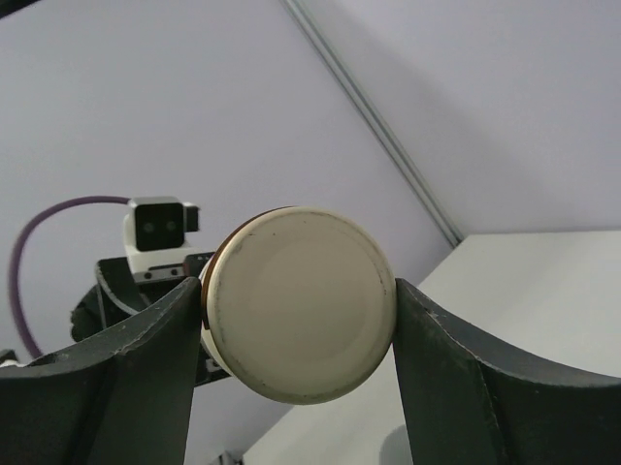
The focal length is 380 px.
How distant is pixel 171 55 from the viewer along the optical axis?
803 mm

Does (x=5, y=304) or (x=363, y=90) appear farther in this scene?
(x=363, y=90)

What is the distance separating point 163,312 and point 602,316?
56.9 centimetres

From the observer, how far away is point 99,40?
76.5 cm

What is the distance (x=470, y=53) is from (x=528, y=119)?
143 millimetres

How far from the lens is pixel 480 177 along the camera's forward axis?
0.780 m

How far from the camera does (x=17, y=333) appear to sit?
2.340ft

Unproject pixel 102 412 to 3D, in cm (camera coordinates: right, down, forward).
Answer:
(-4.0, 3.4, 7.3)

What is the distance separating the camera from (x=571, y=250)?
631 millimetres

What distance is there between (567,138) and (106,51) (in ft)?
2.832

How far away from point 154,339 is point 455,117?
754 mm

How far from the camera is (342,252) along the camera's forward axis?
12.5cm

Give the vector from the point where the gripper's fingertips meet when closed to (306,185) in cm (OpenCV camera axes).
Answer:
(-0.6, -13.6, 73.2)

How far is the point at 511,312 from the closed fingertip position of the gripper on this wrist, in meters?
0.561

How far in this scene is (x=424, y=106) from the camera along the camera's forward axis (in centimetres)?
77.5

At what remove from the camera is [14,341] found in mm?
714

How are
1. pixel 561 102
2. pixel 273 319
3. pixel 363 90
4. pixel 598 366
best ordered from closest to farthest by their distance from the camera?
pixel 273 319 → pixel 598 366 → pixel 561 102 → pixel 363 90

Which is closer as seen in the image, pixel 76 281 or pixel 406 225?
pixel 76 281

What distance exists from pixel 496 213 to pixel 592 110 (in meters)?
0.314

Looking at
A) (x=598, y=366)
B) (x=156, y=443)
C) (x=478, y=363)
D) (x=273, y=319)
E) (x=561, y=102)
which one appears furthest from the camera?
(x=561, y=102)

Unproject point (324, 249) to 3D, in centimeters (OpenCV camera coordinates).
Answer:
(0.5, 0.4, 12.4)

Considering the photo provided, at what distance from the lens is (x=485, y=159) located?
2.412ft

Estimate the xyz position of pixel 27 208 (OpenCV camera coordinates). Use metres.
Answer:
(-0.543, -0.052, 0.721)

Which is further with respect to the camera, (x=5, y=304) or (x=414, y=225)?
(x=414, y=225)

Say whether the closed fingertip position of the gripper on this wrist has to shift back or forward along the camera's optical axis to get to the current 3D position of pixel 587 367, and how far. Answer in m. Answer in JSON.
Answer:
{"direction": "forward", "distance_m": 0.289}

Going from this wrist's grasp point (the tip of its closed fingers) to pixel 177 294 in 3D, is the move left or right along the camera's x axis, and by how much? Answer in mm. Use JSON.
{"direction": "left", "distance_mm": 39}

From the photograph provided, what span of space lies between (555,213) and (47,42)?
1.023 meters
